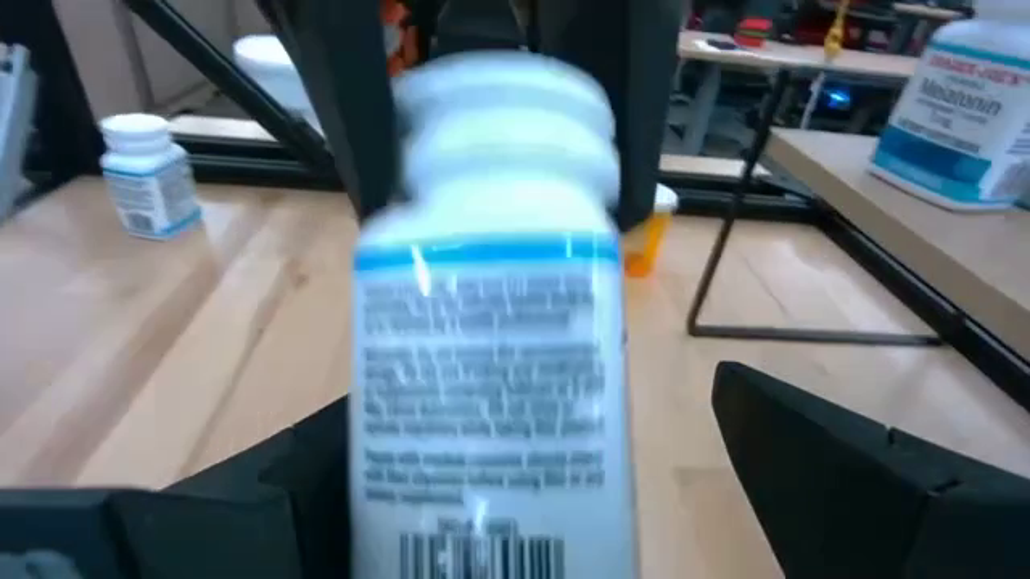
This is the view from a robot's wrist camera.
How long would the white bottle seen at [145, 163] be if I held it up to a ruler? No need to be exact. Tell me briefly.
=> That's around 9 centimeters.
Tell me which of the white bottle seen at [145, 163] and the white cap seen at [485, 78] sits nearer to the lens. Tell me briefly.
=> The white cap is nearer.
